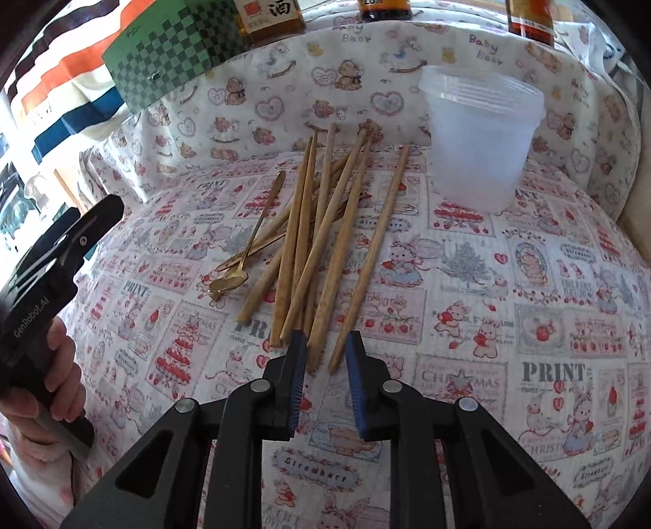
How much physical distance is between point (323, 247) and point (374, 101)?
182mm

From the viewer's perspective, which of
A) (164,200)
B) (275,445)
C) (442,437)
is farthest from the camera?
(164,200)

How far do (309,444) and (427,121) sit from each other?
302 millimetres

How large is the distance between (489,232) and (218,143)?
13.27 inches

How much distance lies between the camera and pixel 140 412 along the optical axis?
0.12 metres

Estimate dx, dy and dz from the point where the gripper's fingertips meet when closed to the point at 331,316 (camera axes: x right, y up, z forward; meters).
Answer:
(0.002, 0.012, 0.017)

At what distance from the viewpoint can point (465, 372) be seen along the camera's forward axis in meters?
0.11

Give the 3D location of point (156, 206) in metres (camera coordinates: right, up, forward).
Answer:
(-0.260, 0.105, 0.309)

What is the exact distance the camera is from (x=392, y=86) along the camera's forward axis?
7.71 inches

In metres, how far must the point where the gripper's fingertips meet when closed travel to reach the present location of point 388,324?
0.04

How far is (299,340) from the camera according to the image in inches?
4.35

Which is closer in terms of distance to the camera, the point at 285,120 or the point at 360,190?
the point at 360,190

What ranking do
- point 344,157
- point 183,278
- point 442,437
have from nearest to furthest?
point 442,437
point 183,278
point 344,157

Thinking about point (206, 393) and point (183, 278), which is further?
point (183, 278)

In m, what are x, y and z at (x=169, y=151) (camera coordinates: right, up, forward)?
(-0.252, 0.198, 0.308)

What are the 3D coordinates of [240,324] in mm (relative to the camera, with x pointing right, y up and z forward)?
(-56, -33, 155)

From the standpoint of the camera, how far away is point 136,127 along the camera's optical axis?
26.5 centimetres

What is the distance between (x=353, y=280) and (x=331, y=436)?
9.4 centimetres

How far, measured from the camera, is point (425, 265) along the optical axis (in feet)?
0.50

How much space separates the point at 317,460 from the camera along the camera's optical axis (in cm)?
9.8

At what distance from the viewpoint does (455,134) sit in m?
0.13

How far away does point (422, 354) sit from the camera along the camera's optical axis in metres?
0.12

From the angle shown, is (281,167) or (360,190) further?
(281,167)

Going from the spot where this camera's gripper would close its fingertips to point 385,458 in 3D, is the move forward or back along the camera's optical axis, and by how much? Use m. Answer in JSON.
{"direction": "back", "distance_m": 0.037}

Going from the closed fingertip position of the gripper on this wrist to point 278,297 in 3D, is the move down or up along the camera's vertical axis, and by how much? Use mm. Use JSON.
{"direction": "up", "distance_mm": 23}

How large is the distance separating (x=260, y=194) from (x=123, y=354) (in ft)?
0.68

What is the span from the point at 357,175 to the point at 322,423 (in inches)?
7.95
